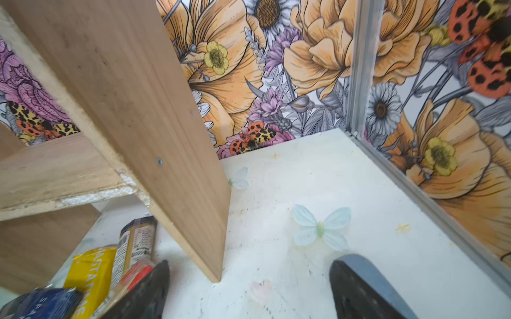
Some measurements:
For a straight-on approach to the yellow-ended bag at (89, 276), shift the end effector 294 millimeters left and 225 millimeters down.
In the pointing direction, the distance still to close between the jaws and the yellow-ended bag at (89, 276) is 152 millimeters.
